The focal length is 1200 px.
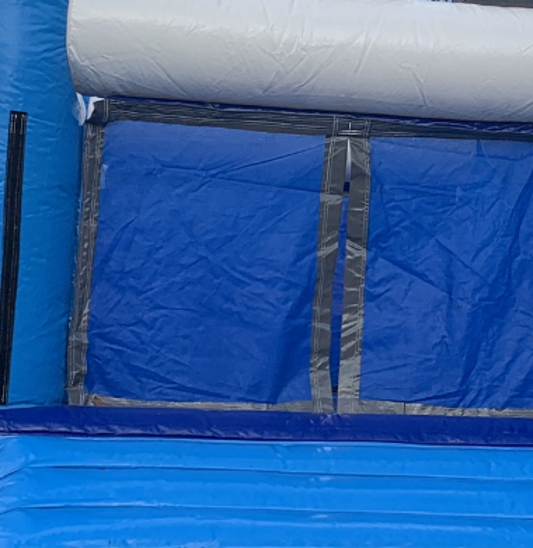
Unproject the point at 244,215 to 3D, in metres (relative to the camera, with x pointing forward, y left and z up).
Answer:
(4.34, 0.08, 0.21)

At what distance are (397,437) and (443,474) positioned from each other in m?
0.23

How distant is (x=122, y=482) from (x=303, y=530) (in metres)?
0.57

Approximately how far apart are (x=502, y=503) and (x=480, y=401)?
0.76 m

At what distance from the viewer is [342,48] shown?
163 inches

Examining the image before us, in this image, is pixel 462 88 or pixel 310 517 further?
pixel 462 88

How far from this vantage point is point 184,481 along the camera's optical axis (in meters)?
3.67

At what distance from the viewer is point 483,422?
13.4 ft

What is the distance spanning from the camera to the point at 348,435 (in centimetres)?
395

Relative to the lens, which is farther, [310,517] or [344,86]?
[344,86]

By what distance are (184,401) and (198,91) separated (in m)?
1.10

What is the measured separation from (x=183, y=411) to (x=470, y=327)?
1089mm

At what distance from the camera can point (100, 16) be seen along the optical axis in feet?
13.4

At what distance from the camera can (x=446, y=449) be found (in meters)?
3.91

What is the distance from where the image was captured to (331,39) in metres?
4.13

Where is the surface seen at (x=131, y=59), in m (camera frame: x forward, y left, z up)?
(4.12, 0.46, 0.73)

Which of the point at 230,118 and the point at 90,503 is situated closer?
the point at 90,503

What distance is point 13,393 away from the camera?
4.08 meters

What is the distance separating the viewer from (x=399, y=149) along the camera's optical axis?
436 cm

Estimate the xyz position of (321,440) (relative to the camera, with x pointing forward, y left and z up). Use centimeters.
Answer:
(392, -18, -54)

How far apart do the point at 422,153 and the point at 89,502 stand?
174cm
